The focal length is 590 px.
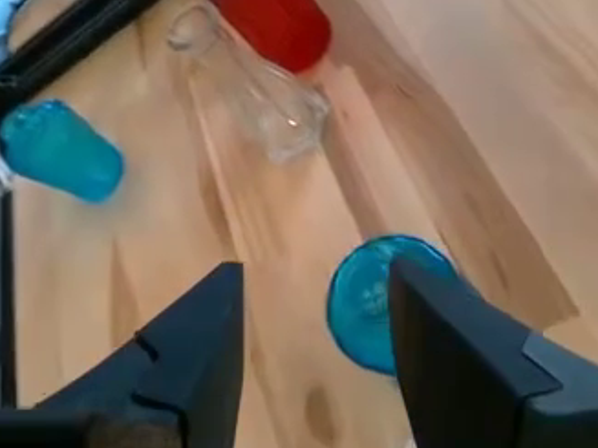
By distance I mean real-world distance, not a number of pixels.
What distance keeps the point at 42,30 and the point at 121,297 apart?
0.368 meters

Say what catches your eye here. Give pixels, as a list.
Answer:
- blue vase (377, 302)

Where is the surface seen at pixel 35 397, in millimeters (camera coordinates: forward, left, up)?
(472, 211, -139)

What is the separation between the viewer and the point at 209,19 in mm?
343

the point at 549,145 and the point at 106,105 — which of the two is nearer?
the point at 549,145

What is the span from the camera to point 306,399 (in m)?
0.364

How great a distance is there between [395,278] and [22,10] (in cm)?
79.4

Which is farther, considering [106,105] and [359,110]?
[106,105]

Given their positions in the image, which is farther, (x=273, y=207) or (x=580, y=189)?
(x=273, y=207)

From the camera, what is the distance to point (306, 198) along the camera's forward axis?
1.366 feet

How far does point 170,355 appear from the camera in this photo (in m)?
0.069

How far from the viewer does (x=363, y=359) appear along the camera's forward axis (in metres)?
0.265

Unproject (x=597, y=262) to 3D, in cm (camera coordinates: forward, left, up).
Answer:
(31.6, -15.2, -1.9)

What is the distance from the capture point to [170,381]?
0.208 ft

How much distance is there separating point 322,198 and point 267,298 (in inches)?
3.05

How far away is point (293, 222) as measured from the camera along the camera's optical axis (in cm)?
41.4

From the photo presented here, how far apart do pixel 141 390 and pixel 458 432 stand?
1.65 inches

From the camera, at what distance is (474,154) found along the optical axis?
0.369 m
